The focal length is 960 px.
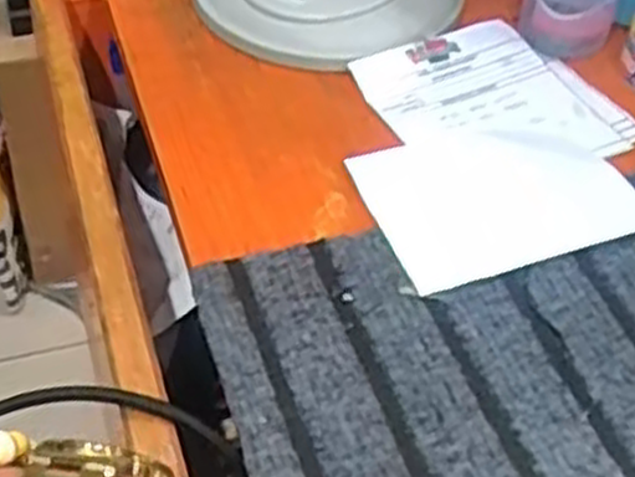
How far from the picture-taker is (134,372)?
37.2 centimetres

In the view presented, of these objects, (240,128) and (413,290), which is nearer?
(413,290)

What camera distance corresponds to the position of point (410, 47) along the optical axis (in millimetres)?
507

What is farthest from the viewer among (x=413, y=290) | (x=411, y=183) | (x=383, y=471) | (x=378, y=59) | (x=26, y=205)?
(x=26, y=205)

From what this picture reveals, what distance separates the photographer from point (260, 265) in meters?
0.404

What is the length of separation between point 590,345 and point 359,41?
0.206 meters

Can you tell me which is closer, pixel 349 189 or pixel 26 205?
pixel 349 189

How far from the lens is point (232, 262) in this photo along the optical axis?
0.404m

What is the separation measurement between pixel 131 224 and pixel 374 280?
0.188m

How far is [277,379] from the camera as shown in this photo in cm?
36.6

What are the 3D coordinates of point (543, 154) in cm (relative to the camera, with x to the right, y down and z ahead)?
(10.8, -4.0, 46.3)

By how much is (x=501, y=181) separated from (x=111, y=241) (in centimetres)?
17.9

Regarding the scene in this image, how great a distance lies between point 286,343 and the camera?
37.7cm

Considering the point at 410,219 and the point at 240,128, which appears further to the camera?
the point at 240,128

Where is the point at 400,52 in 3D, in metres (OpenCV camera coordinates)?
(0.044, -0.098, 0.504)

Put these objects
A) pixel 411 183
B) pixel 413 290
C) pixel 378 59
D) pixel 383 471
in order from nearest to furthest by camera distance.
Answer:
pixel 383 471 < pixel 413 290 < pixel 411 183 < pixel 378 59

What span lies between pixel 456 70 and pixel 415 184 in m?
0.093

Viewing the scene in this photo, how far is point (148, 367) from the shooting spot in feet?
1.245

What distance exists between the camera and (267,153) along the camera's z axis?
46.0 centimetres

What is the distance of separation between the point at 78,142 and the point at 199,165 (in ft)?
0.205

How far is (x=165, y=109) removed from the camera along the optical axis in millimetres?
479

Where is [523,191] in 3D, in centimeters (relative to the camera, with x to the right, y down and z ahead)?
(9.4, -2.1, 44.0)

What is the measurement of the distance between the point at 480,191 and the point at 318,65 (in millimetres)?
119
